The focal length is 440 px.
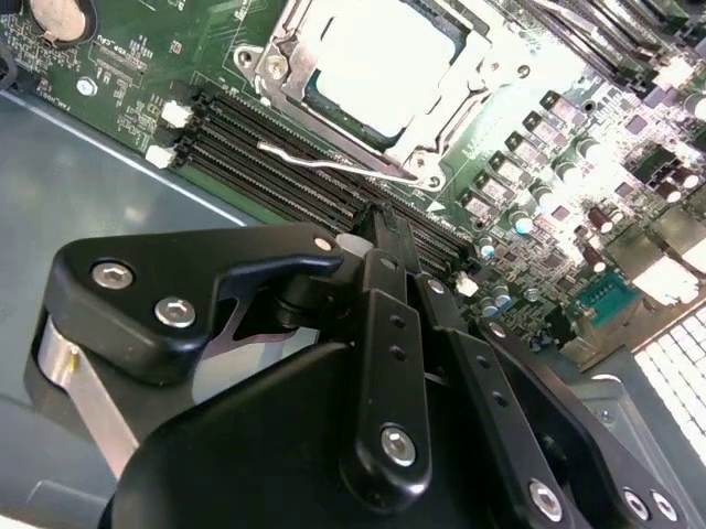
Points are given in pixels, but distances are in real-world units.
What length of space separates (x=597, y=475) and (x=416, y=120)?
138 millimetres

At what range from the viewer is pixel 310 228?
12.0cm

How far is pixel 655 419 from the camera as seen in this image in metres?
0.179

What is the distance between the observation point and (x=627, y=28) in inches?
6.27

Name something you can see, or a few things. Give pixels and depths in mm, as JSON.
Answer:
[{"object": "thin metal lever", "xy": [332, 162], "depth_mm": 194}, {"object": "cpu", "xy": [381, 56], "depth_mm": 164}]

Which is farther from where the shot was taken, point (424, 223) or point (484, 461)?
point (424, 223)

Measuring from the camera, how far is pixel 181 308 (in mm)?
76

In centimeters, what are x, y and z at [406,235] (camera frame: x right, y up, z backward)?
(2.0, 0.9, -15.6)

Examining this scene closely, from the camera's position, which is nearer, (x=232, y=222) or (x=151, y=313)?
(x=151, y=313)

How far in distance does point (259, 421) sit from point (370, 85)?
141 millimetres

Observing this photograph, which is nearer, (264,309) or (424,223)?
(264,309)

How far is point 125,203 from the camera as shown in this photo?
17.7 cm

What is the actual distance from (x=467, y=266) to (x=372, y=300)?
121 mm

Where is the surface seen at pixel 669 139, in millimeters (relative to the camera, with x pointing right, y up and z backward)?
(135, 52, -183)

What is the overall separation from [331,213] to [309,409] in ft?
0.472

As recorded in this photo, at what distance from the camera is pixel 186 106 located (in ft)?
0.569

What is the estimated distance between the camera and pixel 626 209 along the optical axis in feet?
0.663

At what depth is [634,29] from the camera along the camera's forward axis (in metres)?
0.159
